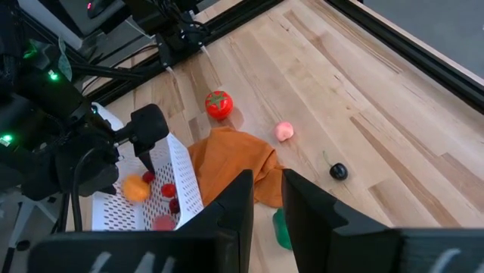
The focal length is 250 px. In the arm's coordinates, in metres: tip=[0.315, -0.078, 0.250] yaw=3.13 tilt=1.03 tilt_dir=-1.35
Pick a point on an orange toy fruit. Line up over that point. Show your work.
Orange toy fruit: at (134, 186)
Spot straight below the gripper: (328, 264)
Error right in the image ≈ -0.300 m
Error up in the image ≈ 0.132 m
Image right, in the arm's axes = (cos(yaw), sin(yaw)) = (cos(3.13), sin(3.13)) = (-1.000, 0.012)
Image up, in the arm's axes = (-sin(yaw), cos(yaw)) = (-0.012, -1.000)
Move = error right × image right + error up × image up = -0.300 × (-1.000, 0.012) + 0.132 × (-0.012, -1.000) = (0.298, -0.136) m
New position = tip + move = (0.315, -0.078) + (0.298, -0.136) = (0.613, -0.214) m
Length of the move = √(0.298² + (-0.136)²) = 0.328 m
Lined up to begin with (within 0.02 m)? 0.328 ≥ 0.02, so no
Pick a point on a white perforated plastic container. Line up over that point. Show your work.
White perforated plastic container: at (119, 214)
Spot straight below the gripper: (328, 264)
Error right in the image ≈ -0.318 m
Error up in the image ≈ 0.083 m
Image right, in the arm's axes = (cos(yaw), sin(yaw)) = (cos(3.13), sin(3.13)) = (-1.000, 0.012)
Image up, in the arm's axes = (-sin(yaw), cos(yaw)) = (-0.012, -1.000)
Move = error right × image right + error up × image up = -0.318 × (-1.000, 0.012) + 0.083 × (-0.012, -1.000) = (0.317, -0.087) m
New position = tip + move = (0.315, -0.078) + (0.317, -0.087) = (0.632, -0.165) m
Length of the move = √(0.317² + (-0.087)²) = 0.329 m
Lined up to begin with (within 0.02 m)? 0.329 ≥ 0.02, so no
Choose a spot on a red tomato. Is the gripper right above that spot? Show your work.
Red tomato: at (219, 102)
Spot straight below the gripper: (328, 264)
Error right in the image ≈ -0.143 m
Error up in the image ≈ 0.276 m
Image right, in the arm's axes = (cos(yaw), sin(yaw)) = (cos(3.13), sin(3.13)) = (-1.000, 0.012)
Image up, in the arm's axes = (-sin(yaw), cos(yaw)) = (-0.012, -1.000)
Move = error right × image right + error up × image up = -0.143 × (-1.000, 0.012) + 0.276 × (-0.012, -1.000) = (0.140, -0.278) m
New position = tip + move = (0.315, -0.078) + (0.140, -0.278) = (0.455, -0.356) m
Length of the move = √(0.140² + (-0.278)²) = 0.311 m
Lined up (within 0.02 m)? 0.311 ≥ 0.02, so no
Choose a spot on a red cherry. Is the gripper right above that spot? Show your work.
Red cherry: at (169, 189)
Spot straight below the gripper: (328, 264)
Error right in the image ≈ -0.239 m
Error up in the image ≈ 0.124 m
Image right, in the arm's axes = (cos(yaw), sin(yaw)) = (cos(3.13), sin(3.13)) = (-1.000, 0.012)
Image up, in the arm's axes = (-sin(yaw), cos(yaw)) = (-0.012, -1.000)
Move = error right × image right + error up × image up = -0.239 × (-1.000, 0.012) + 0.124 × (-0.012, -1.000) = (0.238, -0.127) m
New position = tip + move = (0.315, -0.078) + (0.238, -0.127) = (0.553, -0.205) m
Length of the move = √(0.238² + (-0.127)²) = 0.270 m
Lined up (within 0.02 m)? 0.270 ≥ 0.02, so no
